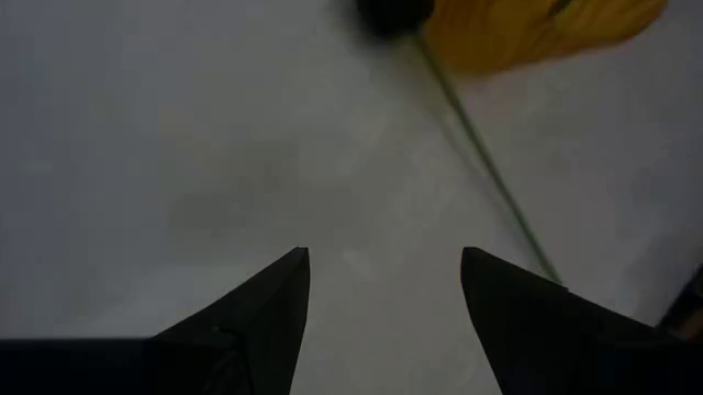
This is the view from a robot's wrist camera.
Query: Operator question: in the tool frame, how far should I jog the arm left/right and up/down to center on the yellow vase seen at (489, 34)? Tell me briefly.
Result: Move 0.045 m right and 0.070 m up.
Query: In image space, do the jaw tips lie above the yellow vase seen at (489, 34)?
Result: No.
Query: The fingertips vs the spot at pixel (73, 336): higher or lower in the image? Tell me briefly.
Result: The fingertips are higher in the image.
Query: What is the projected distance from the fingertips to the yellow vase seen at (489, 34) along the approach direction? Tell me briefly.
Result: Estimated 0.062 m.
